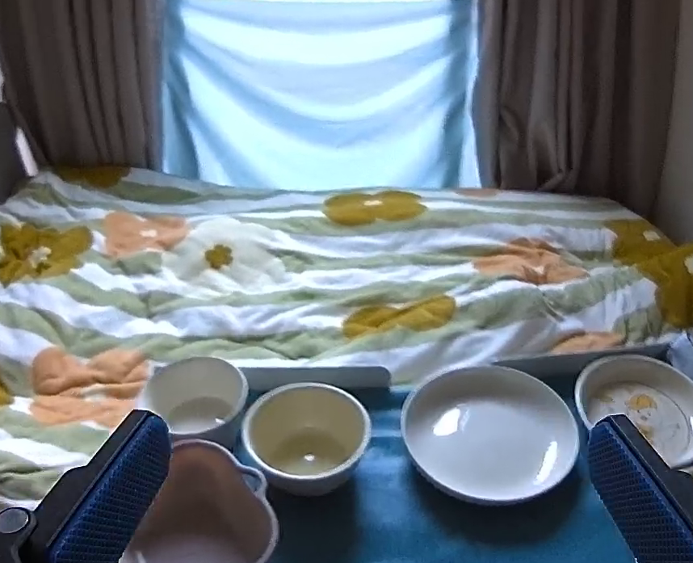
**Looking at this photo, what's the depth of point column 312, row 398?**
Approximately 46.9 centimeters

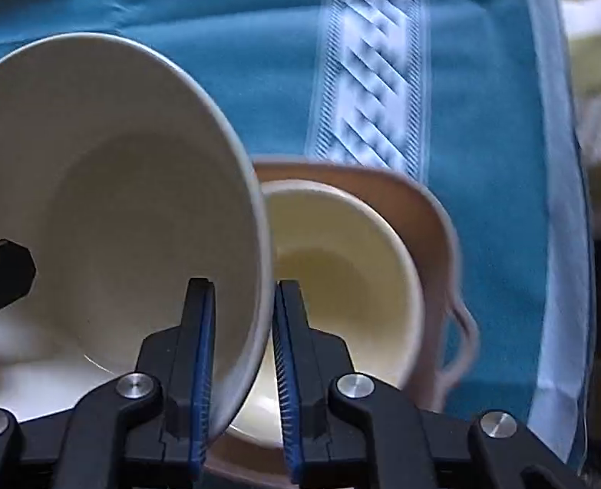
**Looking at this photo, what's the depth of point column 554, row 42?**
Approximately 19.9 centimeters

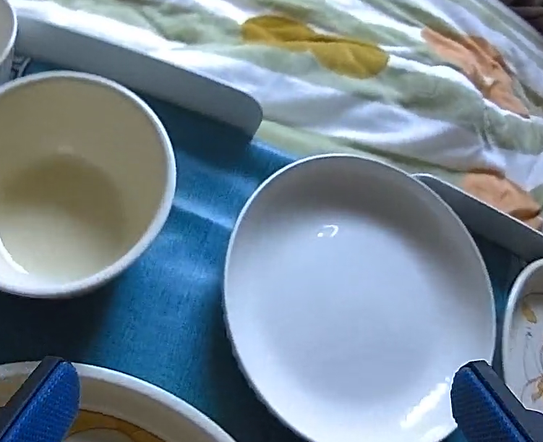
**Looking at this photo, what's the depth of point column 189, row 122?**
Approximately 27.0 centimeters

